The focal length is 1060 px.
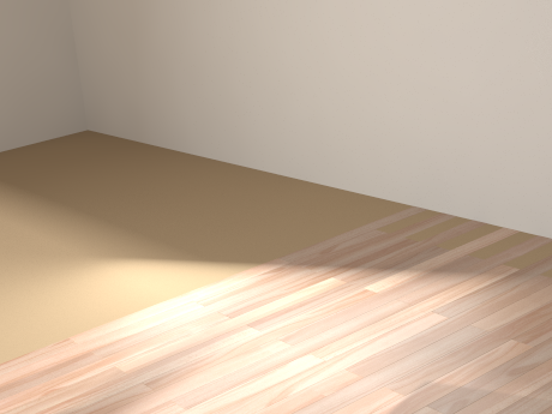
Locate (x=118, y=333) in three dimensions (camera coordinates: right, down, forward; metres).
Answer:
(-0.51, 0.39, 3.65)

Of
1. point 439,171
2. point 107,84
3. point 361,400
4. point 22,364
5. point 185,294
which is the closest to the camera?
point 361,400

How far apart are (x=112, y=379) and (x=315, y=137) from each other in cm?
192

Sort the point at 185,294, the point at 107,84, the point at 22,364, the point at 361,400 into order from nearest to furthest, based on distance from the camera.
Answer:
the point at 361,400
the point at 22,364
the point at 185,294
the point at 107,84

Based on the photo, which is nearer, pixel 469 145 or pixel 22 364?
pixel 22 364

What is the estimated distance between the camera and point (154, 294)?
3.94 meters

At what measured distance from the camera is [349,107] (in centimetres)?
465

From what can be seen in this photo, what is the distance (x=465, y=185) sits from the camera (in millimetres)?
4168

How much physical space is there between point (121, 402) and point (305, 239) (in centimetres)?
130

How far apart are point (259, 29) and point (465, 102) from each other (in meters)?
1.40

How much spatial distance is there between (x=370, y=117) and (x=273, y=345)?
1.48 meters

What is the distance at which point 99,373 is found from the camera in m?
3.37

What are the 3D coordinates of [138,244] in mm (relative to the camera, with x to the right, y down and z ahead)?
(-560, 141, 4537)

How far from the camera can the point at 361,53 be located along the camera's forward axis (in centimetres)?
447

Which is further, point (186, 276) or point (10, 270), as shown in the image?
point (10, 270)

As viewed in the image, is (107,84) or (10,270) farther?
(107,84)

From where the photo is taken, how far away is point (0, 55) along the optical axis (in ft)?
21.8

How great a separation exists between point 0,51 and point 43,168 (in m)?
0.97

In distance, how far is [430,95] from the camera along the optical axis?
419 centimetres

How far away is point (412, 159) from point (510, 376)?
5.25 ft

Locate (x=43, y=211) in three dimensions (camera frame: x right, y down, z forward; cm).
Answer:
(-110, 1, 525)

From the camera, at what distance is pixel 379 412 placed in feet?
9.41

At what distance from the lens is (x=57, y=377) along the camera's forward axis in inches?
134
